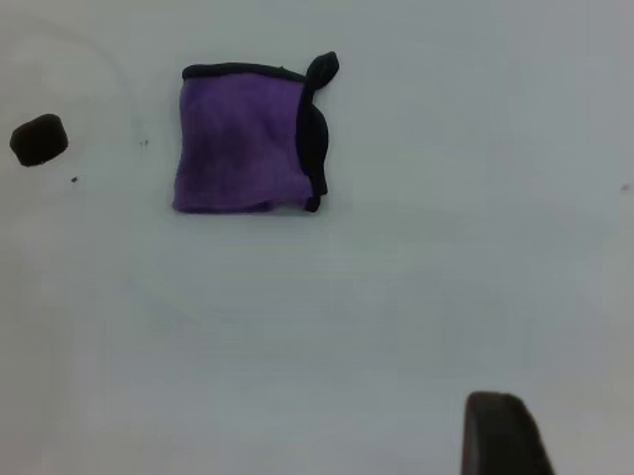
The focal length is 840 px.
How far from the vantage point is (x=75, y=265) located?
1.791ft

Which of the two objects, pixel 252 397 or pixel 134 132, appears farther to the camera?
pixel 134 132

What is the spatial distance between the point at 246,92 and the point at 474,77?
169 millimetres

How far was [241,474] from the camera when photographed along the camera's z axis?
47.7cm

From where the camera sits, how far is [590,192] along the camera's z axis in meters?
0.57

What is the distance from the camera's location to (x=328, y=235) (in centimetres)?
55.7

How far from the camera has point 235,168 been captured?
0.57 metres

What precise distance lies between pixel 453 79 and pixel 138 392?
1.045 feet

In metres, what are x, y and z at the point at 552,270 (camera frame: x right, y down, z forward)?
(0.150, 0.021, 0.543)

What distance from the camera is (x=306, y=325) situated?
0.52m

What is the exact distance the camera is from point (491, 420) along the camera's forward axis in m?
0.11

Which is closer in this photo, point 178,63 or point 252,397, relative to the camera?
point 252,397

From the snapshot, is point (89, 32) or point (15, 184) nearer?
point (15, 184)

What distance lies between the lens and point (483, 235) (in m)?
0.56

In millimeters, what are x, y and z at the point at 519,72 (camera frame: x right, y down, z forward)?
(149, -122, 628)

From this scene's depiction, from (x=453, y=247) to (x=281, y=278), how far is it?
0.374ft

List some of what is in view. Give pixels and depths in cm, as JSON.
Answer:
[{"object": "rag", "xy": [242, 142], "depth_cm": 58.3}]

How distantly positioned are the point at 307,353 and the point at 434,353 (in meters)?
0.08
